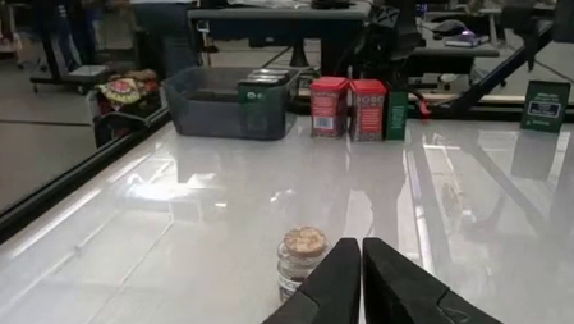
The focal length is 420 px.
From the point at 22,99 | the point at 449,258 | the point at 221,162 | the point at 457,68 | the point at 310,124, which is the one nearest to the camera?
the point at 449,258

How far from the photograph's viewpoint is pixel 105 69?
387.2cm

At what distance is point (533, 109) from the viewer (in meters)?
0.628

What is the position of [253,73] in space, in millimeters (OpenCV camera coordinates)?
(-50, -135, 654)

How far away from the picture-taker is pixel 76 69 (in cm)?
403.9

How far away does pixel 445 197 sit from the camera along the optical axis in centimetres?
45.8

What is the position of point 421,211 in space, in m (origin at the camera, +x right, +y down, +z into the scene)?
(0.145, 0.054, 0.433)

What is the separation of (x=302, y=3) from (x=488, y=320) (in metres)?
1.234

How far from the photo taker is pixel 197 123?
2.115ft

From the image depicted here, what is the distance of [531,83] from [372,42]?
258mm

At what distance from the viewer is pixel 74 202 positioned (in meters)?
0.480

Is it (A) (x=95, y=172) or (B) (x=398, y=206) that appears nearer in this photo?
(B) (x=398, y=206)

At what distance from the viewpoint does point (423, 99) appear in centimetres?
71.9

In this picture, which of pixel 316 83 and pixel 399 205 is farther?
pixel 316 83

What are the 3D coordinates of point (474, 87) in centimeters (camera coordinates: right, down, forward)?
(32.2, -12.7, 68.8)

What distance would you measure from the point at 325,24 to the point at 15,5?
4.147 m

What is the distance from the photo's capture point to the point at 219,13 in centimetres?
114.6

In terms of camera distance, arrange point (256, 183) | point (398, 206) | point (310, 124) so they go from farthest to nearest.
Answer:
point (310, 124), point (256, 183), point (398, 206)

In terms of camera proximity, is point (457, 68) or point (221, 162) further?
point (457, 68)

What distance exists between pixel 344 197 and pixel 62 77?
4231mm

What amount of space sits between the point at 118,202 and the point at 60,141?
2.939 metres

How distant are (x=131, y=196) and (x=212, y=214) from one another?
0.111 meters

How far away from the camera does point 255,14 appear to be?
3.694 ft
